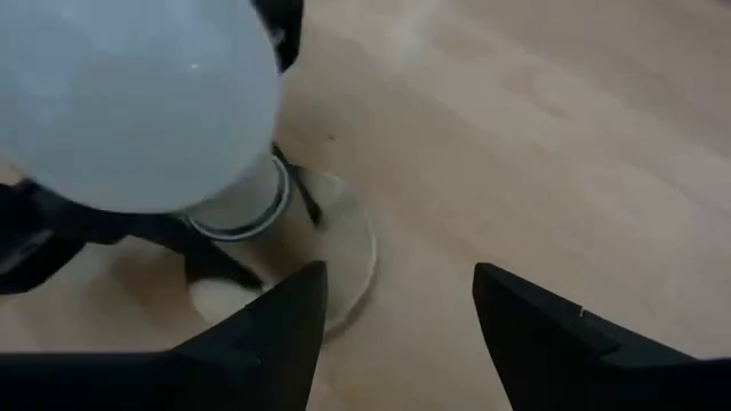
Straight-line range from the fingertips to the bulb located at <127, 104>: 7.8 centimetres.
